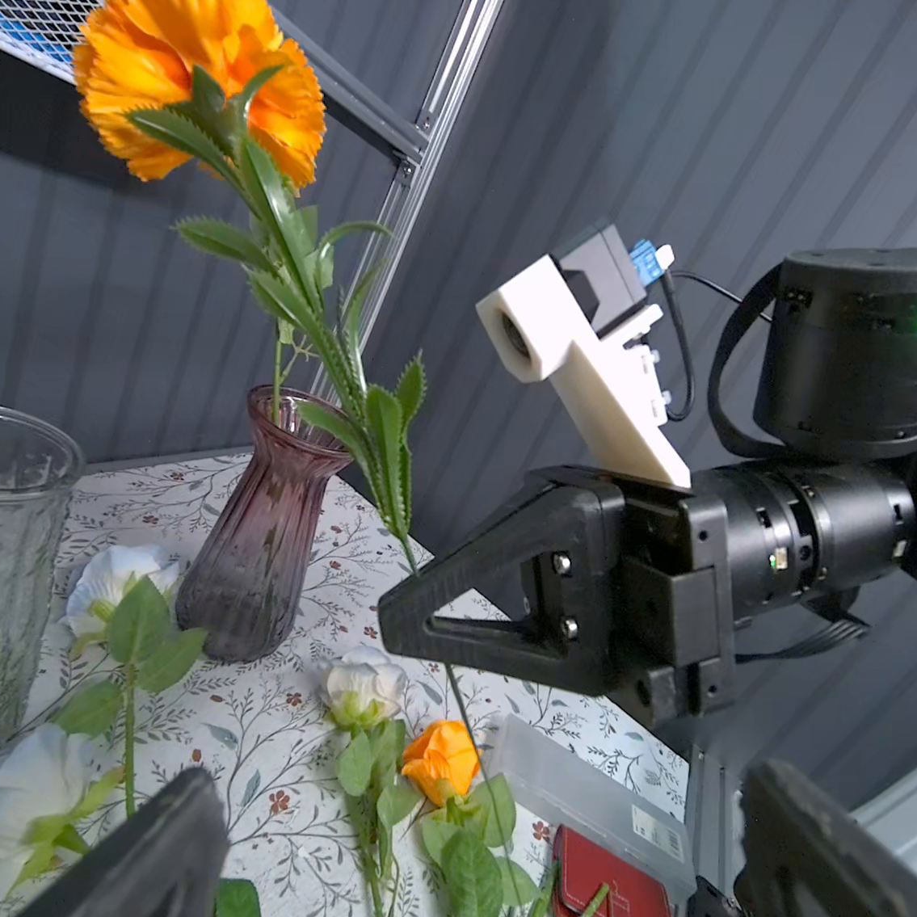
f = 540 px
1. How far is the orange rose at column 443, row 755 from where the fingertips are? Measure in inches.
Approximately 15.0 inches.
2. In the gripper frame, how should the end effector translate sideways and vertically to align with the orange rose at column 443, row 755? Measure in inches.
Left 1.1 inches, then down 11.7 inches.
